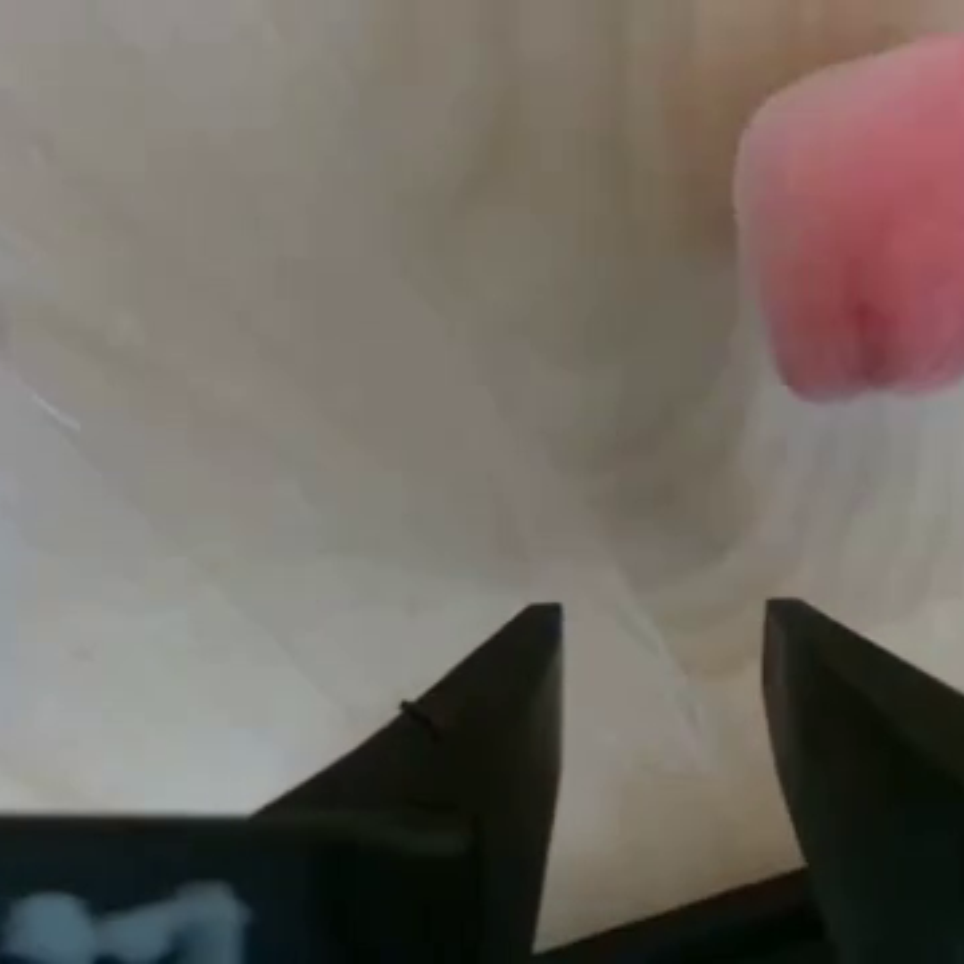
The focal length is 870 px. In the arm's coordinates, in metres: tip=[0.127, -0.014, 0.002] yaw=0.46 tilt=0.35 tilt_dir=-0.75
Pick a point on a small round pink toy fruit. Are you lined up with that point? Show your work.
Small round pink toy fruit: pixel (922, 196)
Going straight down, the gripper lands at: (635, 543)
Offset right in the picture ~ 0.015 m
Offset up in the picture ~ 0.058 m
Picture right, in the arm's axes = (cos(yaw), sin(yaw)) = (cos(0.46), sin(0.46)) = (0.896, 0.444)
Picture up, in the arm's axes = (-sin(yaw), cos(yaw)) = (-0.444, 0.896)
Move = offset right * picture right + offset up * picture up = 0.015 * (0.896, 0.444) + 0.058 * (-0.444, 0.896) = (-0.012, 0.059) m
New position = tip + move = (0.127, -0.014) + (-0.012, 0.059) = (0.115, 0.045) m
Length of the move = sqrt((-0.012)**2 + 0.059**2) = 0.060 m
Lined up (within 0.02 m)? 0.060 >= 0.02, so no
